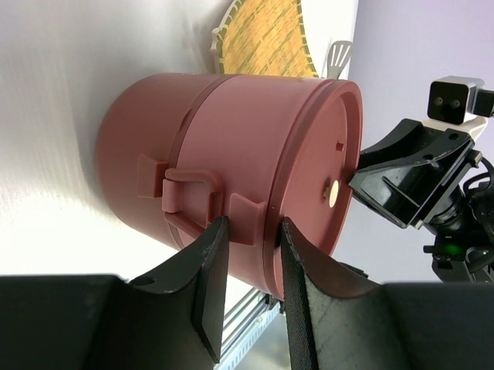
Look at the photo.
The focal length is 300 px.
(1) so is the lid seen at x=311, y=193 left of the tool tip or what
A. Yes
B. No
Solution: B
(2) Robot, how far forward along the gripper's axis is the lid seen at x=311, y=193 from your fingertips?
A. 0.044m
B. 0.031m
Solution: A
